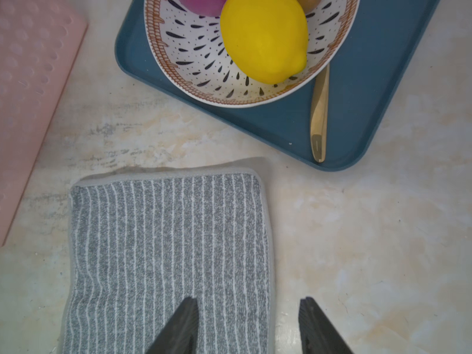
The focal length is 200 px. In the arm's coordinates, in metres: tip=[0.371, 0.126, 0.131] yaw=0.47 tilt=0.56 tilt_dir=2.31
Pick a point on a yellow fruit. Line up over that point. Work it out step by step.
Yellow fruit: at (262, 26)
Spot straight below the gripper: (274, 245)
Error right in the picture: about -0.003 m
Error up in the picture: about 0.170 m
Picture right, in the arm's axes = (cos(yaw), sin(yaw)) = (cos(0.47), sin(0.47)) = (0.892, 0.453)
Picture up, in the arm's axes = (-sin(yaw), cos(yaw)) = (-0.453, 0.892)
Move = error right * picture right + error up * picture up = -0.003 * (0.892, 0.453) + 0.170 * (-0.453, 0.892) = (-0.080, 0.150) m
Target = tip + move = (0.371, 0.126) + (-0.080, 0.150) = (0.291, 0.276) m
Distance to move = sqrt((-0.080)^2 + 0.150^2) = 0.170 m
Lined up already (within 0.02 m)? 0.170 >= 0.02, so no
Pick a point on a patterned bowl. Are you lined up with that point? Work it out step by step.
Patterned bowl: at (190, 53)
Spot straight below the gripper: (274, 245)
Error right in the picture: about -0.089 m
Error up in the picture: about 0.192 m
Picture right, in the arm's axes = (cos(yaw), sin(yaw)) = (cos(0.47), sin(0.47)) = (0.892, 0.453)
Picture up, in the arm's axes = (-sin(yaw), cos(yaw)) = (-0.453, 0.892)
Move = error right * picture right + error up * picture up = -0.089 * (0.892, 0.453) + 0.192 * (-0.453, 0.892) = (-0.166, 0.131) m
Target = tip + move = (0.371, 0.126) + (-0.166, 0.131) = (0.205, 0.257) m
Distance to move = sqrt((-0.166)^2 + 0.131^2) = 0.211 m
Lined up (within 0.02 m)? 0.211 >= 0.02, so no
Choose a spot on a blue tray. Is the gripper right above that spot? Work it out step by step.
Blue tray: at (369, 63)
Spot straight below the gripper: (274, 245)
Error right in the picture: about 0.096 m
Error up in the picture: about 0.174 m
Picture right, in the arm's axes = (cos(yaw), sin(yaw)) = (cos(0.47), sin(0.47)) = (0.892, 0.453)
Picture up, in the arm's axes = (-sin(yaw), cos(yaw)) = (-0.453, 0.892)
Move = error right * picture right + error up * picture up = 0.096 * (0.892, 0.453) + 0.174 * (-0.453, 0.892) = (0.007, 0.199) m
Target = tip + move = (0.371, 0.126) + (0.007, 0.199) = (0.378, 0.325) m
Distance to move = sqrt(0.007^2 + 0.199^2) = 0.199 m
Lined up (within 0.02 m)? 0.199 >= 0.02, so no
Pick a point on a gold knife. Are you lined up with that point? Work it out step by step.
Gold knife: at (320, 101)
Spot straight below the gripper: (274, 245)
Error right in the picture: about 0.047 m
Error up in the picture: about 0.137 m
Picture right, in the arm's axes = (cos(yaw), sin(yaw)) = (cos(0.47), sin(0.47)) = (0.892, 0.453)
Picture up, in the arm's axes = (-sin(yaw), cos(yaw)) = (-0.453, 0.892)
Move = error right * picture right + error up * picture up = 0.047 * (0.892, 0.453) + 0.137 * (-0.453, 0.892) = (-0.020, 0.143) m
Target = tip + move = (0.371, 0.126) + (-0.020, 0.143) = (0.351, 0.269) m
Distance to move = sqrt((-0.020)^2 + 0.143^2) = 0.144 m
Lined up (within 0.02 m)? 0.144 >= 0.02, so no
